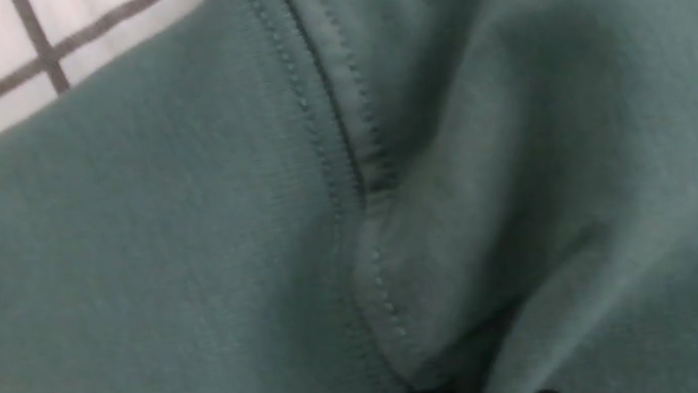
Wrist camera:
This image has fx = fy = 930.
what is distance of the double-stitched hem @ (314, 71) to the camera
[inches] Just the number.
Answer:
4.8
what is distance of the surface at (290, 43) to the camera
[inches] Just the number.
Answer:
4.8
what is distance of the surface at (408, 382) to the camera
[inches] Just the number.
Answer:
4.7
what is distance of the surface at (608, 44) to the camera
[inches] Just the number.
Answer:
4.3
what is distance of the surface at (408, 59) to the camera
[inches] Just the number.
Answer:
4.9
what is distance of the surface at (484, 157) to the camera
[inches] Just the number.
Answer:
4.6
